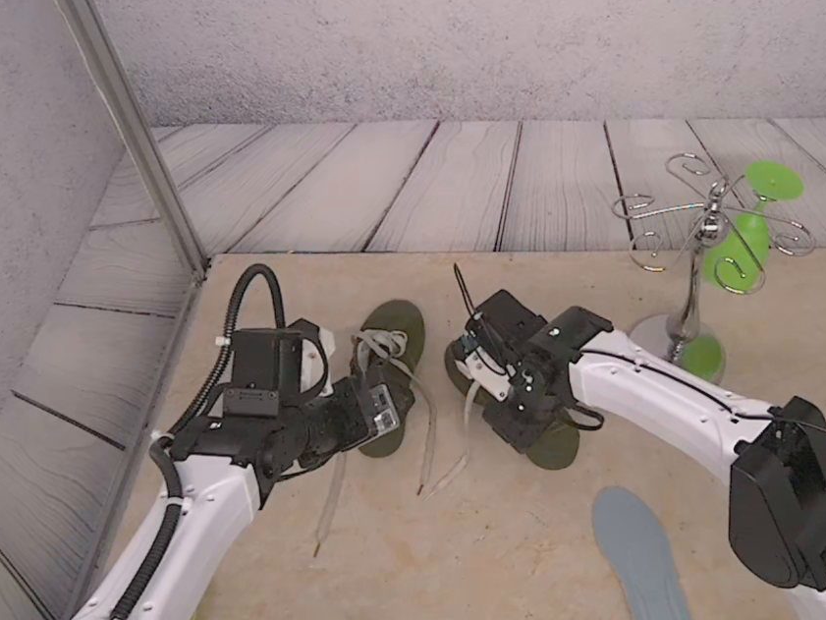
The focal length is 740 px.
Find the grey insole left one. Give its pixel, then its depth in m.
(637, 546), 0.922 m
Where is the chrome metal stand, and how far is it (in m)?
(700, 212), 0.883 m
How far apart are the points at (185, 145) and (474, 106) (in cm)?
43.9
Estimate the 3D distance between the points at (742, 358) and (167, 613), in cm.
86.6
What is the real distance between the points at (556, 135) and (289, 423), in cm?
62.3
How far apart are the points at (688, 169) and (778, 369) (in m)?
0.346
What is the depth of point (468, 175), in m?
1.151
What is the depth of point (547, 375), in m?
0.691
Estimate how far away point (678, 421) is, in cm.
60.4
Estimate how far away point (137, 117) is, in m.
1.042
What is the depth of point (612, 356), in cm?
66.2
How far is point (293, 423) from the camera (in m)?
0.684
